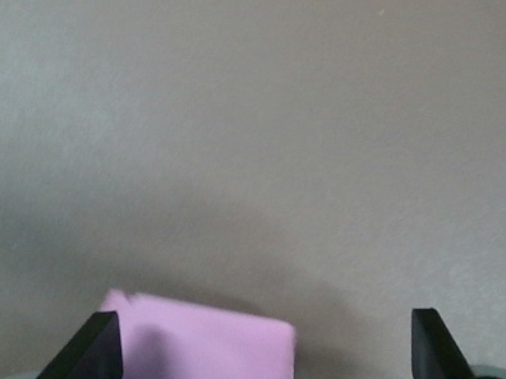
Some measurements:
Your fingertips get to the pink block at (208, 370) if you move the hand 0.021 meters to the left, 0.023 meters down and 0.007 meters forward.
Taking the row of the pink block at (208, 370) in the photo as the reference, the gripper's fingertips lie above it.
